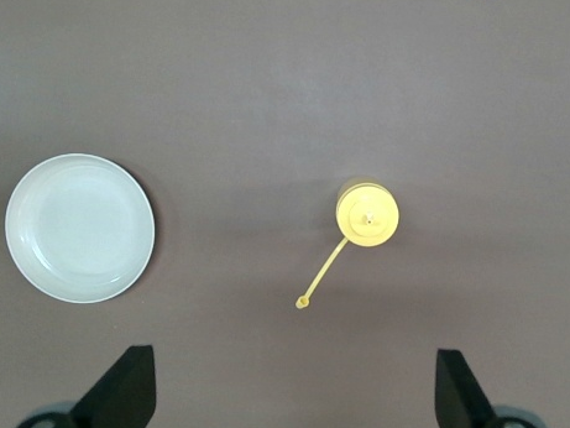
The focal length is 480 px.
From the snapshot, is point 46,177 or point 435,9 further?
point 46,177

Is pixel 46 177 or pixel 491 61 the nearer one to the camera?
pixel 491 61

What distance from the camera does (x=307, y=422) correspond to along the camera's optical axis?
0.683 meters

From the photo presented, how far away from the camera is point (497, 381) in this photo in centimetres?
64.7

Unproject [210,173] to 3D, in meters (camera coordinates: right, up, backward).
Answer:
(-0.098, 0.054, -0.652)

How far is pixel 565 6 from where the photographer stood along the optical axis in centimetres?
57.5

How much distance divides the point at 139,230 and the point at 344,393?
35.8cm

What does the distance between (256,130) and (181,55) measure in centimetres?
14.1

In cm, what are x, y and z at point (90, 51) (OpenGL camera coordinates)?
(-25.7, 21.7, -64.8)

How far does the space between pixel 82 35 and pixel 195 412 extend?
53.7cm

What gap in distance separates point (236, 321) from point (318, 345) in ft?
0.384

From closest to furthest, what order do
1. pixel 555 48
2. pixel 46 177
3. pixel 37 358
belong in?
pixel 555 48 → pixel 46 177 → pixel 37 358

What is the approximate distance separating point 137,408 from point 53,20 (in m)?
0.649

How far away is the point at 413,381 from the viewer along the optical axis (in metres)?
0.659

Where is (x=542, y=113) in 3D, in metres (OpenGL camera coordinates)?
(0.339, 0.133, -0.595)

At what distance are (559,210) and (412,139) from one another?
0.221 metres

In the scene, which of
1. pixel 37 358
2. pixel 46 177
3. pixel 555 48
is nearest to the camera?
pixel 555 48

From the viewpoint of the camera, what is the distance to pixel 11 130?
0.673 metres

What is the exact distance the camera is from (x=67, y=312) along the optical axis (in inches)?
27.45

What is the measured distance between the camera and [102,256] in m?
0.676

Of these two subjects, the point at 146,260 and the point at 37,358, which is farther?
the point at 37,358

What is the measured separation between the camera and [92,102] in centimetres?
65.7

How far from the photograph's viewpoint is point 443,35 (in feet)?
1.957
